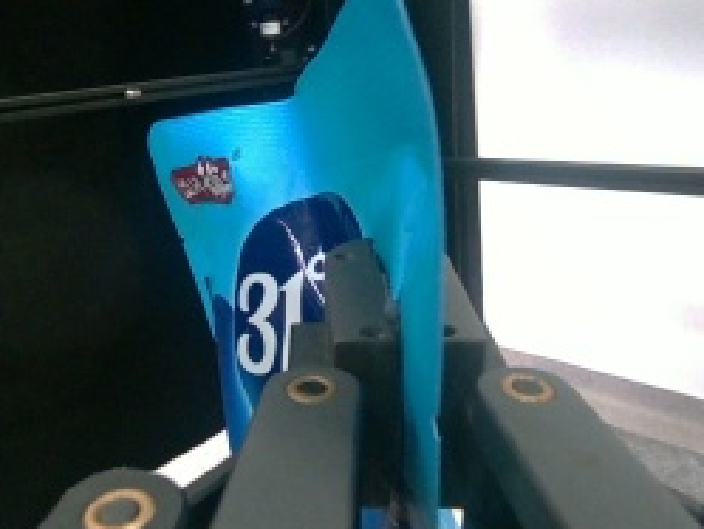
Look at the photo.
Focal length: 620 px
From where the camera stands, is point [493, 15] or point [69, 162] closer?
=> point [69, 162]
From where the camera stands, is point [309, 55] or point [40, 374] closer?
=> point [40, 374]
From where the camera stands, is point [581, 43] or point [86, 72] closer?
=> point [86, 72]
